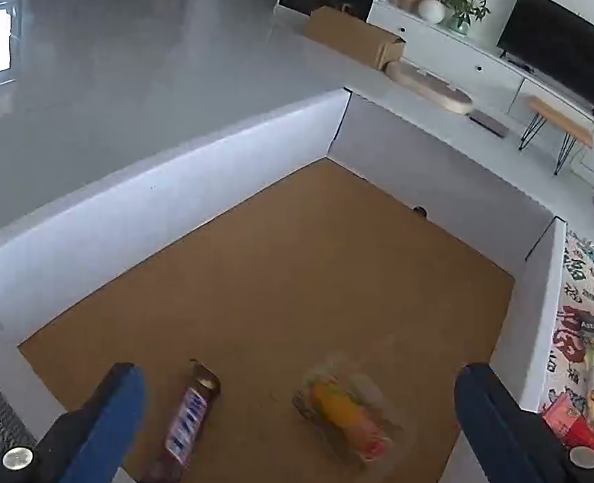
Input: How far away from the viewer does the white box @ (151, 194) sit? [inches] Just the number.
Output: 12.1
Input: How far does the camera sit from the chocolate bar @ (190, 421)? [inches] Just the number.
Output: 10.2
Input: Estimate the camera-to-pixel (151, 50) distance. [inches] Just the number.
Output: 84.1
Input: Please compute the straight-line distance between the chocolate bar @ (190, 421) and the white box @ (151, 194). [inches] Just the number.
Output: 6.4
